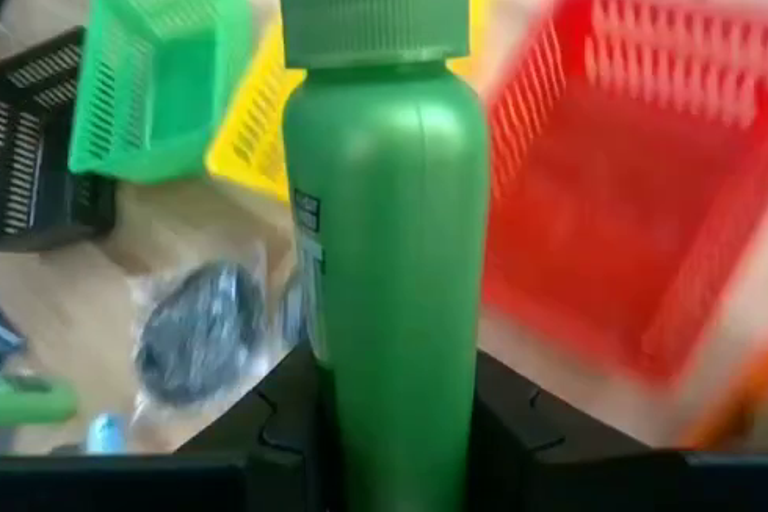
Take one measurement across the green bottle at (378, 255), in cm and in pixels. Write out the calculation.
Actual size ≈ 2.3 cm
Endpoints: (301, 257), (481, 254)
Size in pixels = √((481 - 301)² + (257 - 254)²) = 180 px
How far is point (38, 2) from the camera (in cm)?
48.9
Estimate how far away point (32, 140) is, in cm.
40.5
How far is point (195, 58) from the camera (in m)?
0.384
